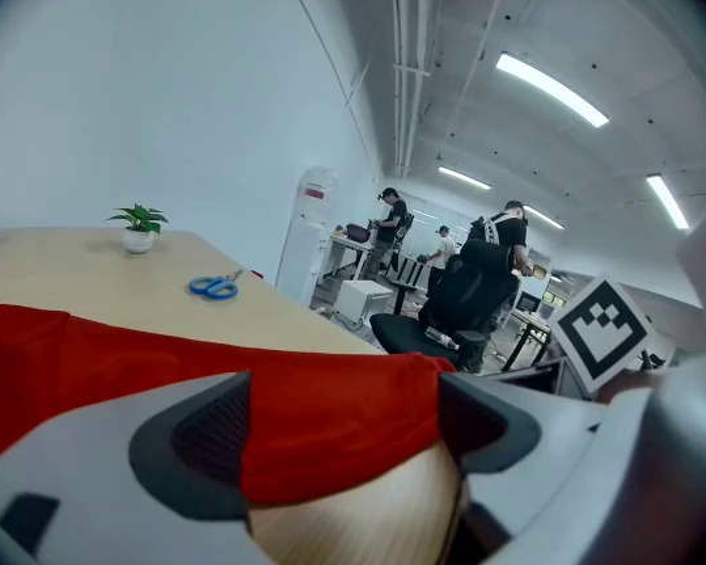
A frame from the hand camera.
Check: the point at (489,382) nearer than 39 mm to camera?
No
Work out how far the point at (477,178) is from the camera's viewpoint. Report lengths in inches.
142.5 in
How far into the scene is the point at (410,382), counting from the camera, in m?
0.207 m
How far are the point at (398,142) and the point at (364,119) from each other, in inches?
48.9 in
